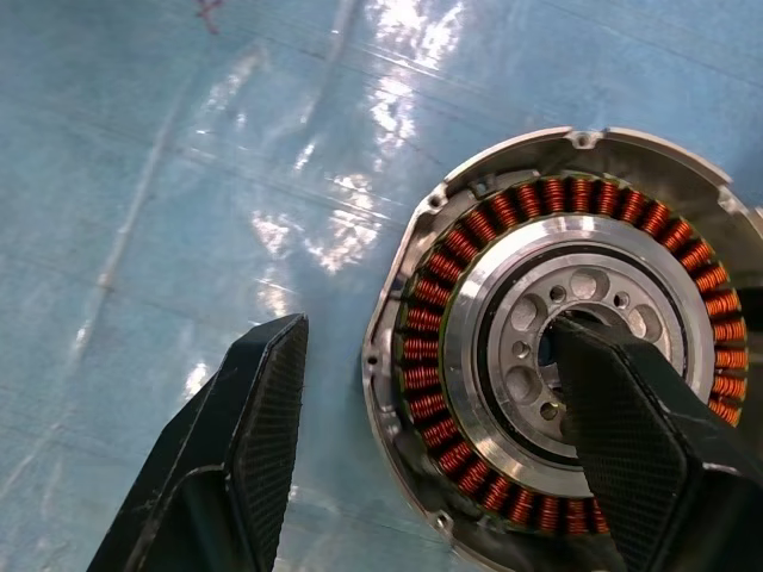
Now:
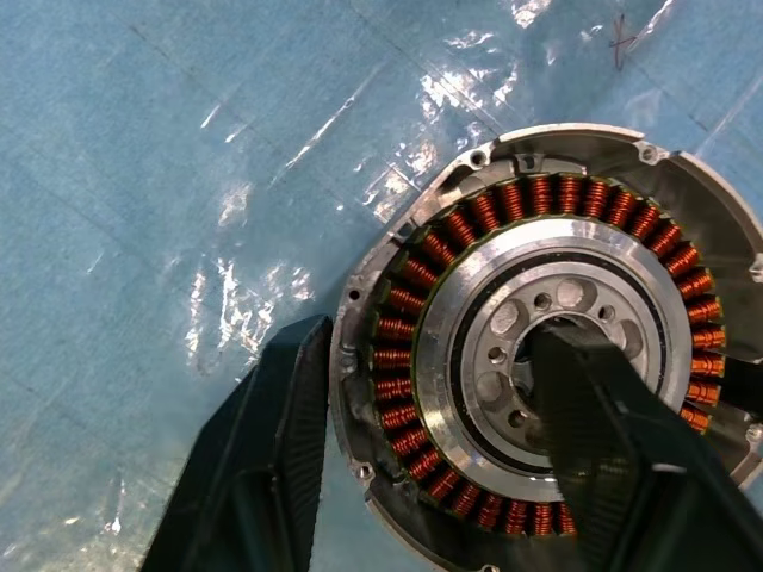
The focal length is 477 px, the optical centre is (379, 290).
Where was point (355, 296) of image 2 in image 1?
moved
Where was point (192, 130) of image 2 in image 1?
out of view
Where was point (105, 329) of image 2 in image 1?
out of view
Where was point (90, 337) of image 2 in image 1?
out of view
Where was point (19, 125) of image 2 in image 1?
out of view
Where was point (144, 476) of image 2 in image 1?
out of view
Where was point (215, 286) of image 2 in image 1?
out of view
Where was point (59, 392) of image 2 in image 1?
out of view
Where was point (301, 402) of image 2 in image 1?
on the gripper
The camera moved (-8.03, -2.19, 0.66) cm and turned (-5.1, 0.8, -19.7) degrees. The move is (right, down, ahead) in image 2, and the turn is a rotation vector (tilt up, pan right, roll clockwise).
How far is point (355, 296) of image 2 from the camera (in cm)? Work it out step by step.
In image 1: it moved, so can't triangulate
Depth ≈ 9.6 cm
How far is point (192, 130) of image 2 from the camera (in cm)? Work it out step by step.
In image 1: out of view, so can't triangulate
Depth ≈ 11.2 cm
